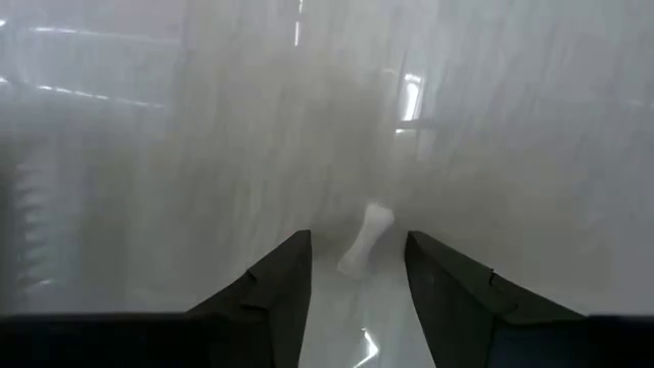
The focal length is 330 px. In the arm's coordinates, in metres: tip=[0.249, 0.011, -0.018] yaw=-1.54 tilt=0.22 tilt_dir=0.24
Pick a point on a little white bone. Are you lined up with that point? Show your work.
Little white bone: pixel (367, 237)
Spot straight below the gripper: (360, 244)
Offset right in the picture ≈ 0.001 m
Offset up in the picture ≈ 0.005 m
Picture right, in the arm's axes = (cos(yaw), sin(yaw)) = (cos(-1.54), sin(-1.54)) = (0.031, -1.000)
Picture up, in the arm's axes = (-sin(yaw), cos(yaw)) = (1.000, 0.031)
Move = offset right · picture right + offset up · picture up = 0.001 · (0.031, -1.000) + 0.005 · (1.000, 0.031) = (0.005, -0.001) m
New position = tip + move = (0.249, 0.011) + (0.005, -0.001) = (0.254, 0.010) m
Length of the move = √(0.005² + (-0.001)²) = 0.005 m
Lined up (within 0.02 m)? 0.005 < 0.02, so yes
